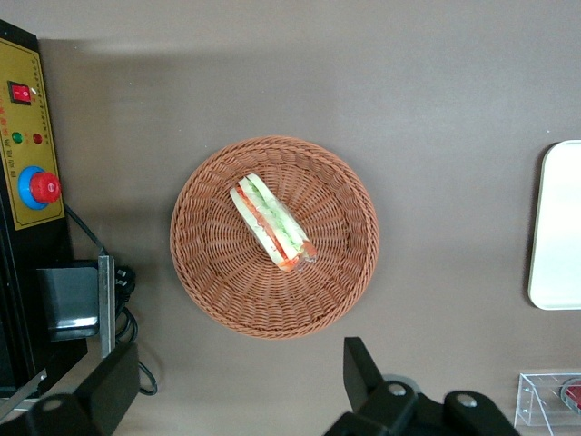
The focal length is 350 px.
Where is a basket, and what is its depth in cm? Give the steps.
Position in the image: (209, 282)
Edges: (170, 237), (378, 237)
Size in the image = 378 - 170 = 208 px
Physical size ≈ 29.0 cm
Depth = focal length * physical size / size in the image = 350 * 29.0 / 208 = 48.8 cm
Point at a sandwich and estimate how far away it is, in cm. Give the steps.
Position in the image: (270, 222)
Edges: (255, 234), (288, 211)
Size in the image = sqrt((288 - 255)^2 + (234 - 211)^2) = 40 px
Physical size ≈ 5.0 cm
Depth = focal length * physical size / size in the image = 350 * 5.0 / 40 = 43.8 cm
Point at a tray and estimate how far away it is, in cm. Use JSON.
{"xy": [555, 226], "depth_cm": 53.7}
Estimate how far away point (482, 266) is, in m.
0.56
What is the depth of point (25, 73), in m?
0.46
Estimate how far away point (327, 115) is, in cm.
51.2
